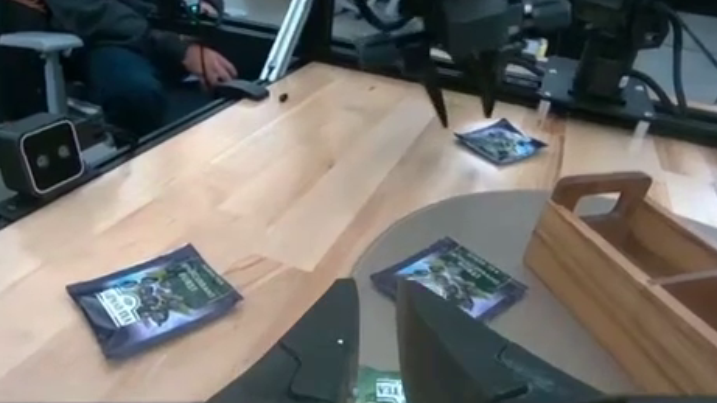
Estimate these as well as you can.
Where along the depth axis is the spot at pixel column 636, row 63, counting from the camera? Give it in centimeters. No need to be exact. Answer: The spot at pixel column 636, row 63 sits about 60 cm away.
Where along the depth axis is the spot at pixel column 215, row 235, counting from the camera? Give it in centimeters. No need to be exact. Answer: The spot at pixel column 215, row 235 sits about 33 cm away.
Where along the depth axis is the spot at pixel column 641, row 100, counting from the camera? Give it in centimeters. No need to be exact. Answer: The spot at pixel column 641, row 100 sits about 61 cm away.
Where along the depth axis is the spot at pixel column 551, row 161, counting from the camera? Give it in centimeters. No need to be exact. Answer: The spot at pixel column 551, row 161 sits about 50 cm away.
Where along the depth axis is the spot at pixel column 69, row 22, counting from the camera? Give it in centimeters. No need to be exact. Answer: The spot at pixel column 69, row 22 sits about 123 cm away.
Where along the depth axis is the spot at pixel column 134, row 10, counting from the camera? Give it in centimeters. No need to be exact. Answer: The spot at pixel column 134, row 10 sits about 126 cm away.
